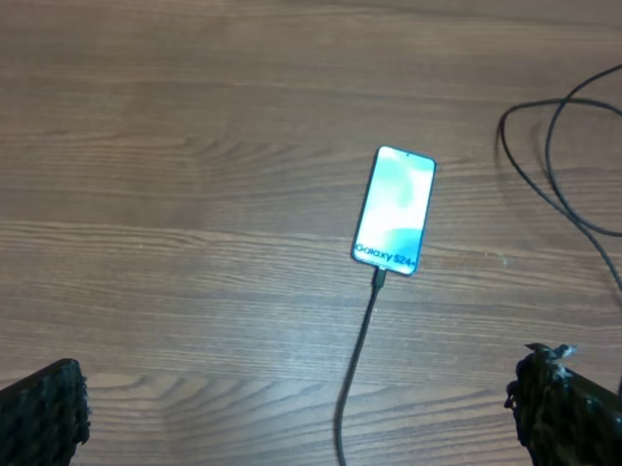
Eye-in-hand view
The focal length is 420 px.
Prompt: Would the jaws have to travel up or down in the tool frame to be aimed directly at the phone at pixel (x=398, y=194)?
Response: down

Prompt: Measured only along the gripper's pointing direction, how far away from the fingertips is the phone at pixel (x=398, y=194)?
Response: approx. 40.9cm

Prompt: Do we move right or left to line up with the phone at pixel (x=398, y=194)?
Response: right

